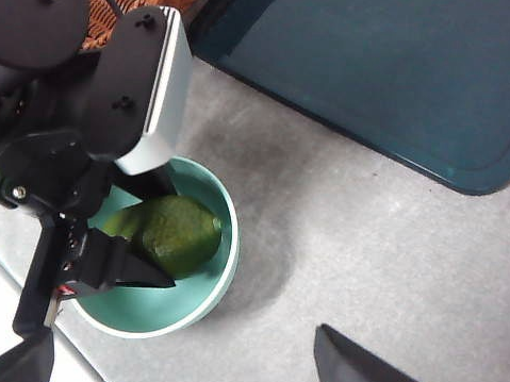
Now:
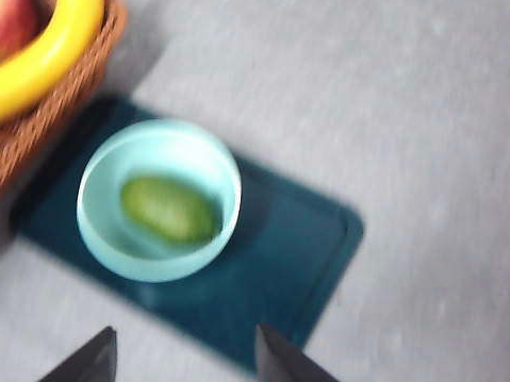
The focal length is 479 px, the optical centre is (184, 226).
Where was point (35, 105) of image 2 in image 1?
out of view
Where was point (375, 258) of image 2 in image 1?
out of view
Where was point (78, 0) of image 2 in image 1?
out of view
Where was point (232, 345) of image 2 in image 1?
[434, 148]
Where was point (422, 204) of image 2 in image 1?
out of view
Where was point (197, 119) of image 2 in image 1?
out of view
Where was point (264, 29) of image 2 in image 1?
out of view
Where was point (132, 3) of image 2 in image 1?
out of view
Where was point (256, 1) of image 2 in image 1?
out of view
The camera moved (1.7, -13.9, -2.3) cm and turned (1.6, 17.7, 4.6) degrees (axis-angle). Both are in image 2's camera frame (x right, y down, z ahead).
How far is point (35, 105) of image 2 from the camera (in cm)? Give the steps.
Same point in image 1: out of view, so can't triangulate
Depth ≈ 42.4 cm
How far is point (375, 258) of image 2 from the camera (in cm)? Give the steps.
Same point in image 1: out of view, so can't triangulate
Depth ≈ 37.9 cm
